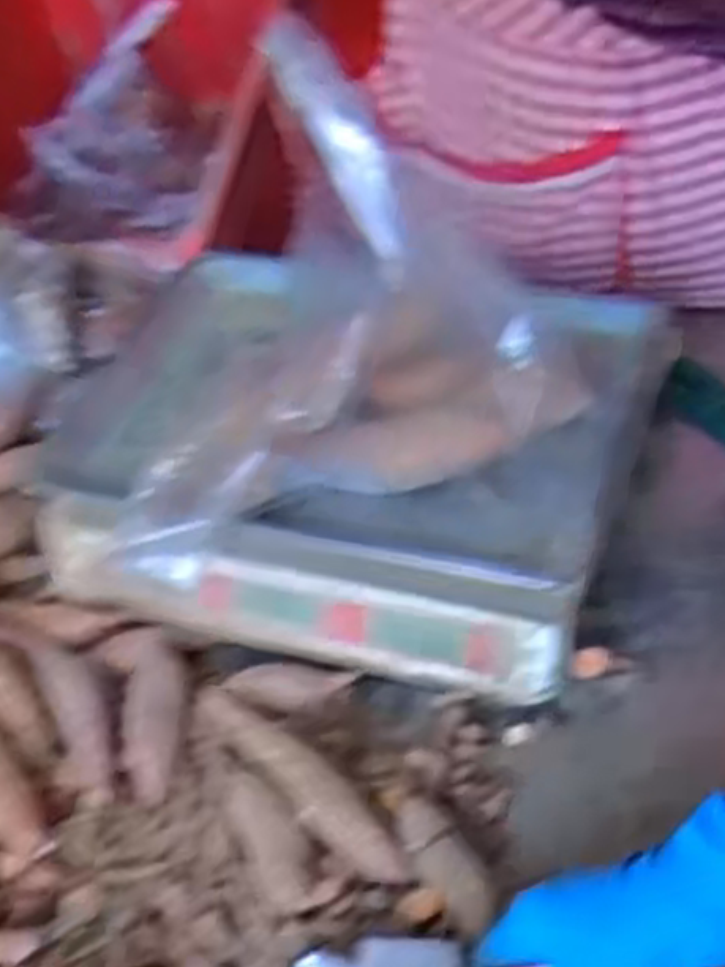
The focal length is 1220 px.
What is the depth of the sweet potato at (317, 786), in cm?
65.0
